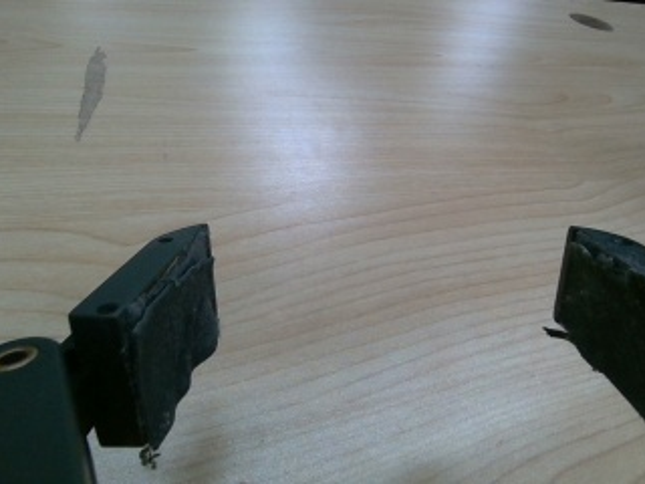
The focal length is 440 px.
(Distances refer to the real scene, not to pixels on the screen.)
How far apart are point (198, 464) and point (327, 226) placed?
0.10m

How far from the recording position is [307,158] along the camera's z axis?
20.4 centimetres

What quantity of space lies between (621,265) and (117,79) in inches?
9.29

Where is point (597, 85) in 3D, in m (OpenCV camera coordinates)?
(0.213, -0.121, 0.327)

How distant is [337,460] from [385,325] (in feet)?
0.15

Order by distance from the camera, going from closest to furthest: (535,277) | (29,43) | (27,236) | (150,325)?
1. (150,325)
2. (27,236)
3. (535,277)
4. (29,43)

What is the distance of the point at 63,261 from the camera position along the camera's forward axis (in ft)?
0.47

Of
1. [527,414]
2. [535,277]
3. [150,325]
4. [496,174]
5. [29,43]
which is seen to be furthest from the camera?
[29,43]

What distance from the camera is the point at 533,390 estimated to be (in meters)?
0.14

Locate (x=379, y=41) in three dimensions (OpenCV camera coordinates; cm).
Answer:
(4.3, -14.8, 32.1)

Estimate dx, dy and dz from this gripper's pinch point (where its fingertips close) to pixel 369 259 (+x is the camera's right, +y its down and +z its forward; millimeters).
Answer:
(3, -1, 52)

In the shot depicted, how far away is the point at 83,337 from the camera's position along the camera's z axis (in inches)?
2.59

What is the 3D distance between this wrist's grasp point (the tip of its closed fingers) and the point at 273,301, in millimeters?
46

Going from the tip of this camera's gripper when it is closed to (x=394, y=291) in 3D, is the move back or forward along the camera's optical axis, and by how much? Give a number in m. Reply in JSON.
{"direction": "forward", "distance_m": 0.042}

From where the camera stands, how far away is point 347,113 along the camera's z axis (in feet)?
0.78

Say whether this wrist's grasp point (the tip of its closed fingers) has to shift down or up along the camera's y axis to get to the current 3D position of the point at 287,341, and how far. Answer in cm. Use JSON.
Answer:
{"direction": "down", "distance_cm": 2.3}

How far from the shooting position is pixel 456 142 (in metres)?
0.23

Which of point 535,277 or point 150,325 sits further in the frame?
point 535,277

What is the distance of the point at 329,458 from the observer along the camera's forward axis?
4.44 inches

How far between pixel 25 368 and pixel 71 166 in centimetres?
13.5

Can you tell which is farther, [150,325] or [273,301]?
[273,301]

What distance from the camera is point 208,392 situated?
0.12 m

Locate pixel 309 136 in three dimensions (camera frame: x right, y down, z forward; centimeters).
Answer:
(-0.6, -5.2, 21.8)

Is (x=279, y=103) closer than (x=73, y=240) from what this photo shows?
No

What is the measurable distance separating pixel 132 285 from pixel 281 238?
0.313 ft

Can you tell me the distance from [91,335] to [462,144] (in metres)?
0.21

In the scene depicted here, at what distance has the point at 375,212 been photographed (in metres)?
0.18
